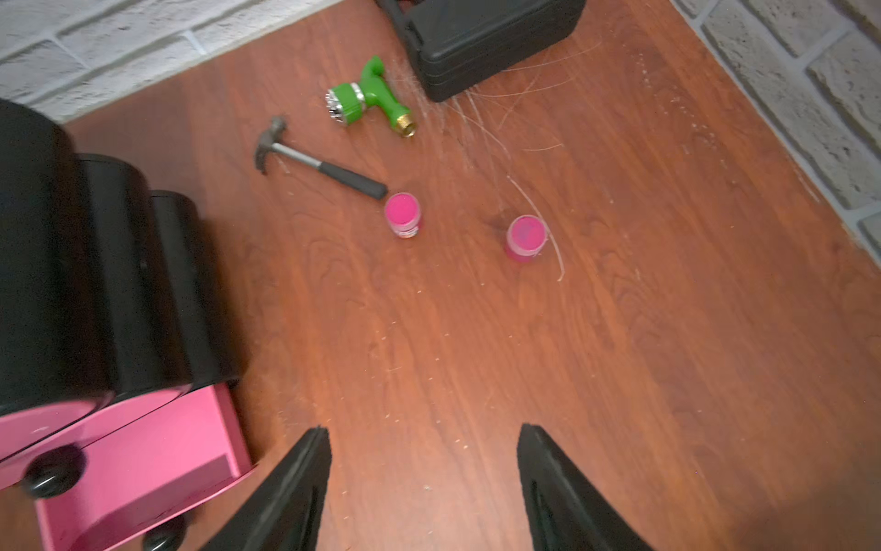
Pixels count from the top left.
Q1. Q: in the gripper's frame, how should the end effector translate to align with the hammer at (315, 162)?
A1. 13.7 centimetres left; 3.5 centimetres up

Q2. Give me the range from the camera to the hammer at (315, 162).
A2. 35.6 centimetres

